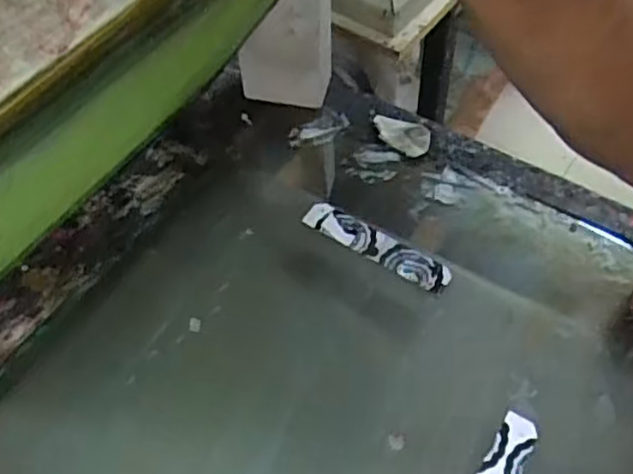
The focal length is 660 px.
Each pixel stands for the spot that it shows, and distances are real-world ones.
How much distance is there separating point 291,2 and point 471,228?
284mm

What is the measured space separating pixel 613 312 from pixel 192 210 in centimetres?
42.9

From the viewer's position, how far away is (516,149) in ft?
5.898

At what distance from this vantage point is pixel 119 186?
702 mm

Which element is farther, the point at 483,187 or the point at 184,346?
the point at 483,187

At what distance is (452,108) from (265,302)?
1239mm

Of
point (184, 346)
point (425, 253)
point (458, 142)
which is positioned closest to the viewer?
point (184, 346)

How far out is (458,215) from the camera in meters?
0.677

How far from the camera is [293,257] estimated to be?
2.154ft

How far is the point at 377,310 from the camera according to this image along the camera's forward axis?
2.073 feet

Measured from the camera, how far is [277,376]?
23.46 inches

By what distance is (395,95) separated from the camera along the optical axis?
1.559 metres

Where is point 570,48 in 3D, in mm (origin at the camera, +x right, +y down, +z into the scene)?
(111, -82, 285)

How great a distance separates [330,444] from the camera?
574 millimetres

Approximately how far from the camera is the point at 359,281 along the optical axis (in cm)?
64.5

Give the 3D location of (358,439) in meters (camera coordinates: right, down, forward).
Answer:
(0.037, 0.176, 0.577)

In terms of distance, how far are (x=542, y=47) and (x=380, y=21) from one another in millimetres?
661

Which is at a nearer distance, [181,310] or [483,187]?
[181,310]

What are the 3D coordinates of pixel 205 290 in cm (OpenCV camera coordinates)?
(-10.5, 5.1, 63.4)

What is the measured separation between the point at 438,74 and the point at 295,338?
2.150ft

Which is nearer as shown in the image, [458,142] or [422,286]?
[422,286]

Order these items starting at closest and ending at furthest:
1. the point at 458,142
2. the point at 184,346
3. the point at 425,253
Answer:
the point at 184,346 → the point at 425,253 → the point at 458,142

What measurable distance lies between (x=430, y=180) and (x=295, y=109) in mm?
187
